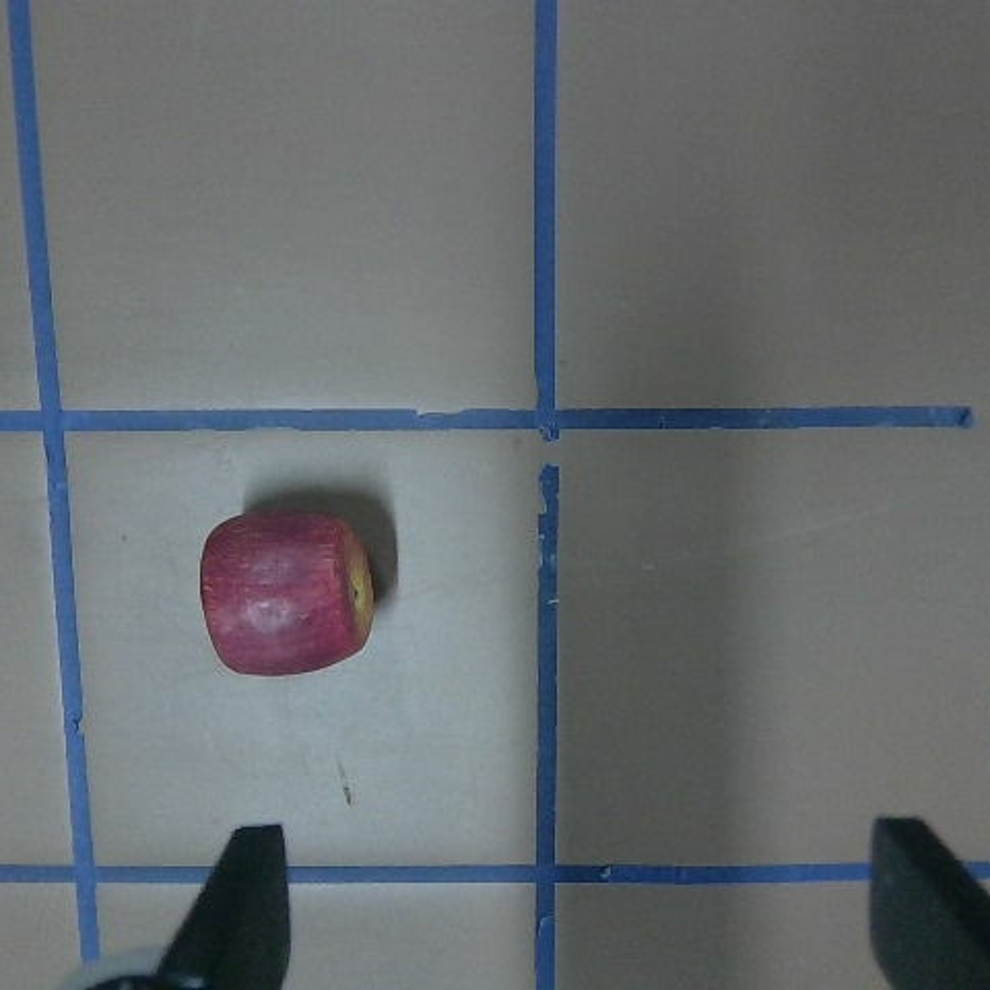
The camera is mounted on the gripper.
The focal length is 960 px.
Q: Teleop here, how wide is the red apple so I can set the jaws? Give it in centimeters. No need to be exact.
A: 8 cm.
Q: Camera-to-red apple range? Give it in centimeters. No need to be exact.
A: 41 cm.
